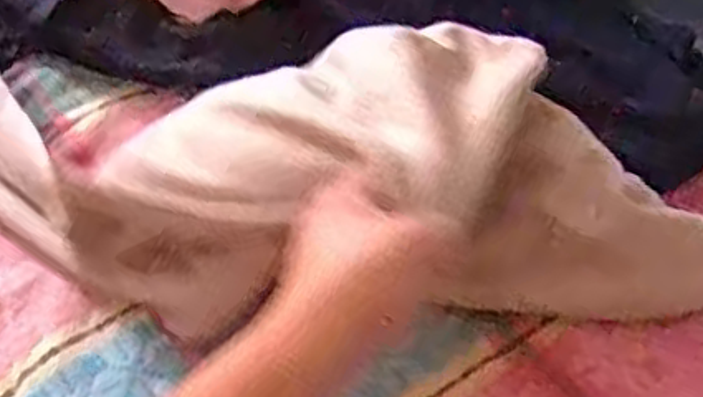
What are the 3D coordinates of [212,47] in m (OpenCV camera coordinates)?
(-0.104, -0.114, 0.756)

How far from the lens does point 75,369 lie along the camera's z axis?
0.601 m

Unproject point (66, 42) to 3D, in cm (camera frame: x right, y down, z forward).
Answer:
(-21.1, -11.6, 74.1)

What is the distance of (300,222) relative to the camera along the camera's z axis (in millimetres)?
503

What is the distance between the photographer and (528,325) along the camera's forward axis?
24.57 inches

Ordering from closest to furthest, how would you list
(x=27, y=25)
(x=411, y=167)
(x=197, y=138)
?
(x=411, y=167), (x=197, y=138), (x=27, y=25)

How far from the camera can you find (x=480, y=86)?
60.5 centimetres

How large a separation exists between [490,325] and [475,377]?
37 millimetres

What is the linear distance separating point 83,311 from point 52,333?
0.91 inches

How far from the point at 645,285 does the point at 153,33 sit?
1.279ft

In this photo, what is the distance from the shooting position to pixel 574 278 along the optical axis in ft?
2.045

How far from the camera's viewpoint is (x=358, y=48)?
0.625 m

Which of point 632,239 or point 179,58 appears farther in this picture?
point 179,58

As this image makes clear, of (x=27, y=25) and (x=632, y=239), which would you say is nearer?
(x=632, y=239)

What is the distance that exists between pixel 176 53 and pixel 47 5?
10.2cm

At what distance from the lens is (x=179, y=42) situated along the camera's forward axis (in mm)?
751

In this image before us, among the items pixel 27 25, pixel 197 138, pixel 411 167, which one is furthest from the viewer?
pixel 27 25

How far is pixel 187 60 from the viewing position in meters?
0.750

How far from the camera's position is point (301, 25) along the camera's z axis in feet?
2.532

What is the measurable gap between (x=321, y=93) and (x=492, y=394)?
20.3 cm

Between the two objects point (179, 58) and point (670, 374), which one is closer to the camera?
point (670, 374)

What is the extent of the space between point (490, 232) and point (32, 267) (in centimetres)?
28.8

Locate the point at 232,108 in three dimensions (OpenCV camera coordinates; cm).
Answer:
(-7.1, -5.4, 60.3)
